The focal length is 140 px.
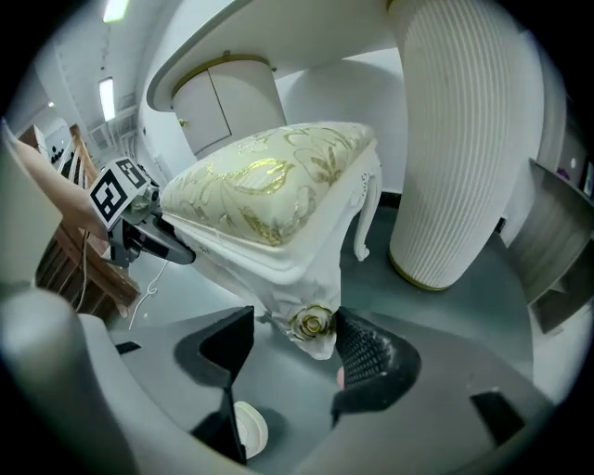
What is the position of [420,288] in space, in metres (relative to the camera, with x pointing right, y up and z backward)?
(0.381, -0.156, -0.330)

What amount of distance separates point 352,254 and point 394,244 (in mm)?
158

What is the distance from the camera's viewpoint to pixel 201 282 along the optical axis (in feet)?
1.795

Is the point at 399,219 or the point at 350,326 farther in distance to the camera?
the point at 399,219

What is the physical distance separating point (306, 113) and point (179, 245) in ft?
2.597

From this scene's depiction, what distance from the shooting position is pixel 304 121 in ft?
1.983

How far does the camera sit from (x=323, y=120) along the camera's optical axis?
563mm

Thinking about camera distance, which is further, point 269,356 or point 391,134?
point 391,134

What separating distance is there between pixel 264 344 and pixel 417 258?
484 mm

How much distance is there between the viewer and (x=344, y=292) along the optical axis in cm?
40.6

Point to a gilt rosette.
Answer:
[311, 323]

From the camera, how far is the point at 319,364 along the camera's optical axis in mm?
261

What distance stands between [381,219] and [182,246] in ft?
2.408

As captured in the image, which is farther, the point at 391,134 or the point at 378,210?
the point at 378,210

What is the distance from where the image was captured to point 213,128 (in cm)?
31.3

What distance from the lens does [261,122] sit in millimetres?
360

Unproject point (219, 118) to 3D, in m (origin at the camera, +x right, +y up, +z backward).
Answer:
(-0.220, 0.344, -0.298)

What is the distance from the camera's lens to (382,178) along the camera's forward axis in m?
0.610
